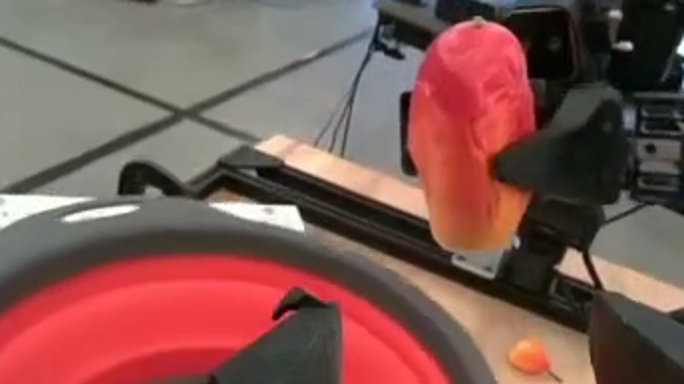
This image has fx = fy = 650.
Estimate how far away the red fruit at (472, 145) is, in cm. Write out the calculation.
Real span ~ 11.0 cm
Edges: (472, 22), (472, 249)
Span in the image = 249 - 22 = 227 px
Distance from the camera = focal length * real span / span in the image = 650 * 11.0 / 227 = 31.5 cm
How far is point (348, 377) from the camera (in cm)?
29.2
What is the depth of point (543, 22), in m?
0.37
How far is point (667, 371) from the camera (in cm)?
8.0
